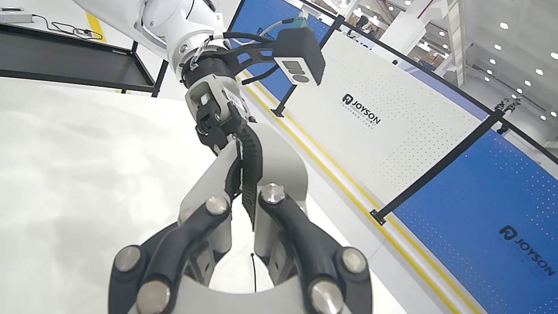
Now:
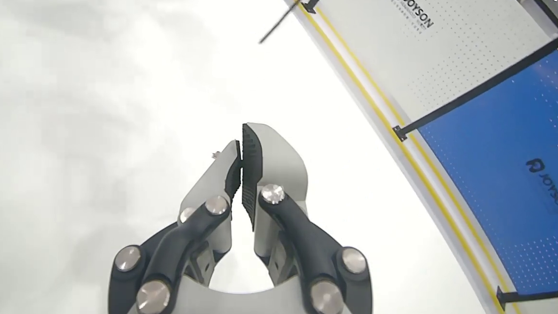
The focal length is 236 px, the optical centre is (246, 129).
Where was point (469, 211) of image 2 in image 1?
[467, 294]
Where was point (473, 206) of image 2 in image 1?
[469, 286]
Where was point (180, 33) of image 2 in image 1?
[172, 163]
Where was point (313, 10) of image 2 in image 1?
[281, 115]
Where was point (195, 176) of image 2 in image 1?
hidden
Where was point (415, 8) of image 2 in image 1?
[363, 110]
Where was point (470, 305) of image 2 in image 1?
out of view
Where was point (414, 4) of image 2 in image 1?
[361, 106]
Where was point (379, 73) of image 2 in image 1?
[346, 163]
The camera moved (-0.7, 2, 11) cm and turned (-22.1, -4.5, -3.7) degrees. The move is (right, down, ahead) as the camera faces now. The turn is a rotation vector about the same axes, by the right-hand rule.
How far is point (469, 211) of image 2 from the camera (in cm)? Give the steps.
Match in image 1: (467, 294)
Lens distortion: too large to triangulate
Estimated depth ≈ 163.6 cm
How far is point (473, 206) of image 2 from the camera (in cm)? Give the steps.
Match in image 1: (469, 286)
Lens distortion: too large to triangulate
Estimated depth ≈ 161.7 cm
